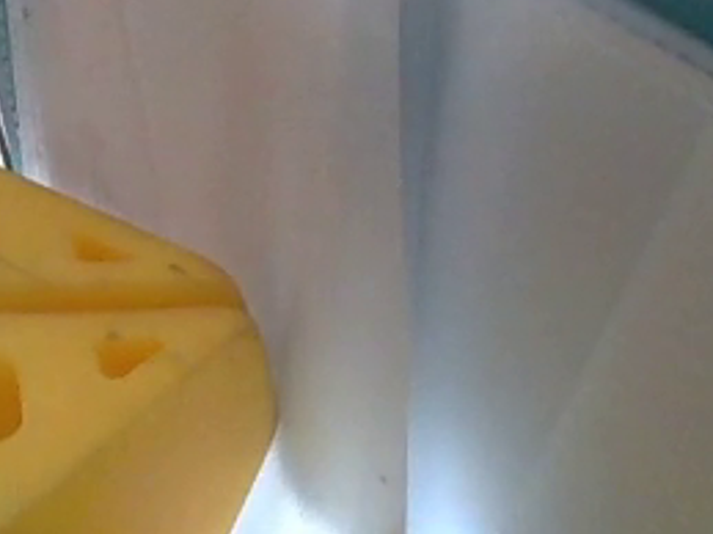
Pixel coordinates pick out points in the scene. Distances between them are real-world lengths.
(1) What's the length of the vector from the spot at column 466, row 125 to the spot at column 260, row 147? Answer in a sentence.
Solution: That's roughly 28mm.
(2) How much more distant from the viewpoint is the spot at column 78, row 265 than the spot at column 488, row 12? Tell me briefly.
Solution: By about 20mm.
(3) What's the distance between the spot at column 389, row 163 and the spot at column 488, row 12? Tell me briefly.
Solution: Somewhere around 17mm.
